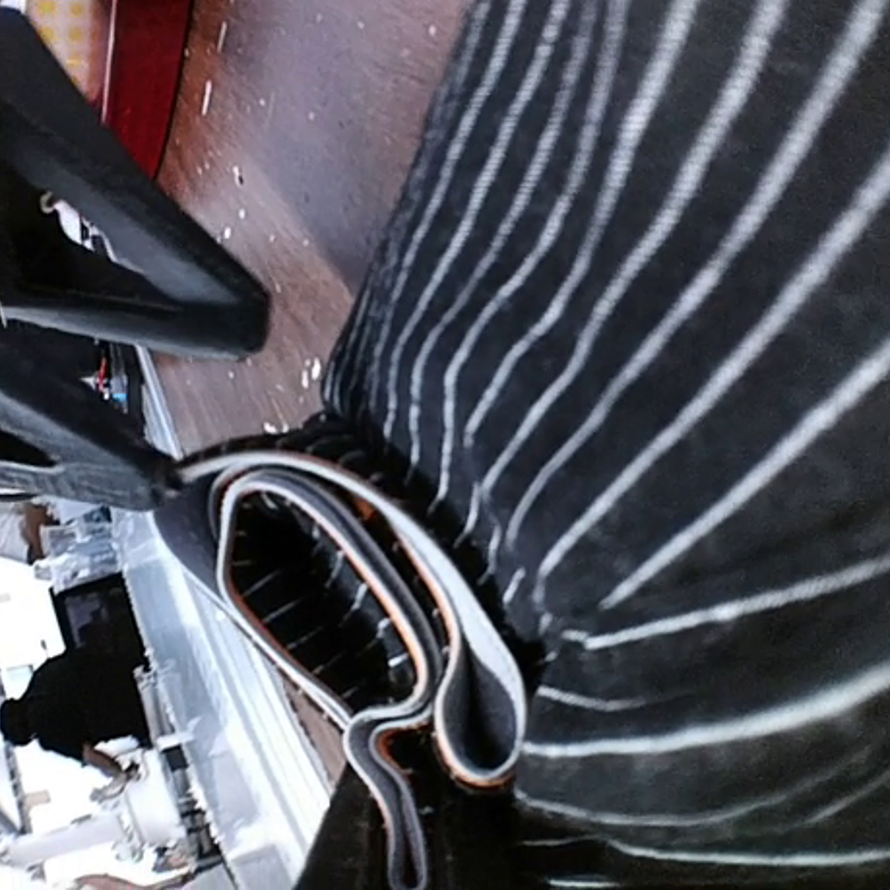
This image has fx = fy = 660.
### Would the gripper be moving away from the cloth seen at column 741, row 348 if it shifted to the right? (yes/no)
No

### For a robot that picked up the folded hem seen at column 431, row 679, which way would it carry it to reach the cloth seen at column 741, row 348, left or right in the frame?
Right

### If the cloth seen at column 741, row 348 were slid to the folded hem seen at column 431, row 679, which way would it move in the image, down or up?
Down

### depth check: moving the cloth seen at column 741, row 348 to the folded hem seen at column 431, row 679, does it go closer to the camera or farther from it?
Farther

